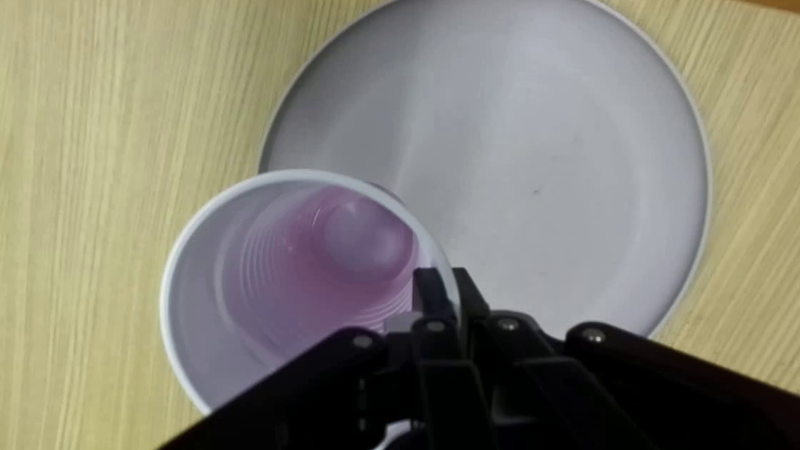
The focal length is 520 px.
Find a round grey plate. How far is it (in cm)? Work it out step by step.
Pixel: (528, 160)
Edge pixels: (339, 34), (703, 245)
Apparent span = sqrt((703 - 339)^2 + (245 - 34)^2) = 421 px
Real span ≈ 24.8 cm
Depth = focal length * real span / apparent span = 520 * 24.8 / 421 = 30.6 cm
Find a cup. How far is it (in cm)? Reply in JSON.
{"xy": [286, 281], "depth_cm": 22.9}
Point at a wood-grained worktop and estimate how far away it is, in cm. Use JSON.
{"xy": [101, 211], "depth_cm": 35.9}
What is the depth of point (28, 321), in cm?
39.1
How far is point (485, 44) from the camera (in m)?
0.298
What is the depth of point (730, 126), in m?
0.293
